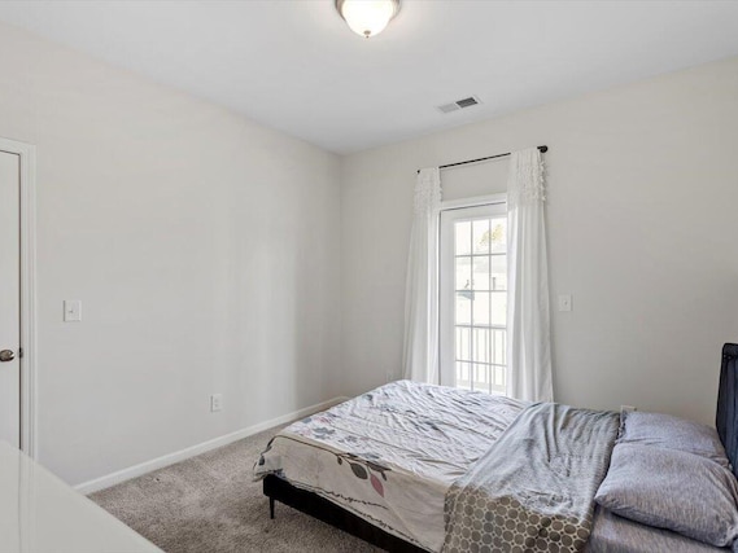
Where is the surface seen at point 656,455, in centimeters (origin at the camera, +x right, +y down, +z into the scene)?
(117, 73, 164)

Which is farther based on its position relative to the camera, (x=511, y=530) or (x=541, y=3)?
(x=541, y=3)

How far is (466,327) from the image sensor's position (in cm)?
362

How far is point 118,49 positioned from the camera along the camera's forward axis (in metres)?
2.38

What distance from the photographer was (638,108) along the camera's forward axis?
111 inches

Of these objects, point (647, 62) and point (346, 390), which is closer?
point (647, 62)

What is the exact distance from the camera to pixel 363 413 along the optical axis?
8.17 ft

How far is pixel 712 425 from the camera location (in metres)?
2.58

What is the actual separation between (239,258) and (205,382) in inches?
40.6

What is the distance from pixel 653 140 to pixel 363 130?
2227 mm

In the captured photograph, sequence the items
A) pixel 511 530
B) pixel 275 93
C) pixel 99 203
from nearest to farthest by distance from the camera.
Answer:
pixel 511 530 < pixel 99 203 < pixel 275 93

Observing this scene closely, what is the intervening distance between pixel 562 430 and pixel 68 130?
3350 mm

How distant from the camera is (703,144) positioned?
2.61m

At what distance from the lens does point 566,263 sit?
10.0 ft

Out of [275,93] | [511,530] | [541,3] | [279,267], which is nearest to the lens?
[511,530]

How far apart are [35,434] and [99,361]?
0.48 metres

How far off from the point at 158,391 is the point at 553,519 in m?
2.53

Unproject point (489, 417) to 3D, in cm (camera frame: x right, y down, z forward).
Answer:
(73, 86, 243)

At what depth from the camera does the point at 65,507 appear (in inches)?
31.5

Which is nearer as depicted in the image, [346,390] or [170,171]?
[170,171]

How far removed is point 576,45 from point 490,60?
0.49 m

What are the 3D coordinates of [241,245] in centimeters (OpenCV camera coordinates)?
(-108, -26, 333)

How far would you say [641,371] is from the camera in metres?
2.78
